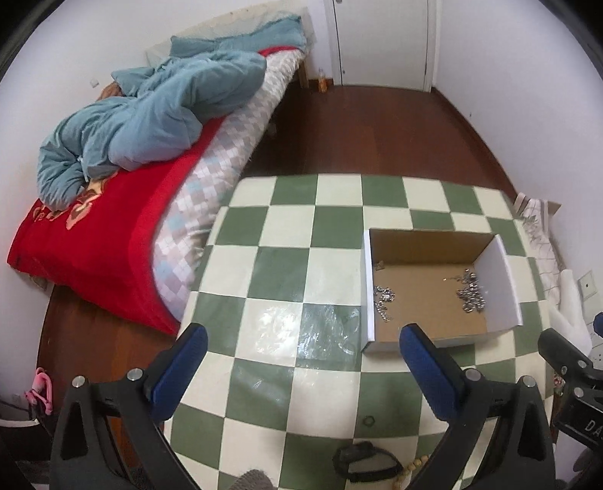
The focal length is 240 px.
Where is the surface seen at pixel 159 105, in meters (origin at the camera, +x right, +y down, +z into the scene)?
(-0.290, -0.291, 0.350)

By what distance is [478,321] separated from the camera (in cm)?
23.0

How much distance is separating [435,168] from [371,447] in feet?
4.08

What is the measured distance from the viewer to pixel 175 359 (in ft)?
0.24

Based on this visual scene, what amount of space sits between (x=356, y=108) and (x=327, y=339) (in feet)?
5.59

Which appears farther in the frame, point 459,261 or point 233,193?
point 233,193

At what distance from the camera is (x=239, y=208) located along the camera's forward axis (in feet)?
1.29

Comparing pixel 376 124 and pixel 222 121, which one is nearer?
pixel 222 121

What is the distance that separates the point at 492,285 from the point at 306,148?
1186mm

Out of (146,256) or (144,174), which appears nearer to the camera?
(146,256)

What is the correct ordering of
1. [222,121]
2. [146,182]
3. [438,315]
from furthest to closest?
[222,121] → [146,182] → [438,315]

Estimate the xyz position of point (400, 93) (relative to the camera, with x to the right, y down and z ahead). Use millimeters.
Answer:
(887, -1382, 1647)

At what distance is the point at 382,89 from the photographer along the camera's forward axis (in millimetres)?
1709

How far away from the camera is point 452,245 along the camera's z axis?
24.9cm

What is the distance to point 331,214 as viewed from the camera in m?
0.36

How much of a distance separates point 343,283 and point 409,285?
8.7 cm

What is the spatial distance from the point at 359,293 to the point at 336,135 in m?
1.23

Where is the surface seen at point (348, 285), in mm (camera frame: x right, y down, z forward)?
(60, 51, 290)

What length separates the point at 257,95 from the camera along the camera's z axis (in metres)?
0.70

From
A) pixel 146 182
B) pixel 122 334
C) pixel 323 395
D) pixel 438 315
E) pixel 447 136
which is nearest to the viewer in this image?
pixel 323 395

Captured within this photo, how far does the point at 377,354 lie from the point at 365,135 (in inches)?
52.04

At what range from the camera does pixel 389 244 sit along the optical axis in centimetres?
26.1

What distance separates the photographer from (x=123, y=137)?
39.2 cm
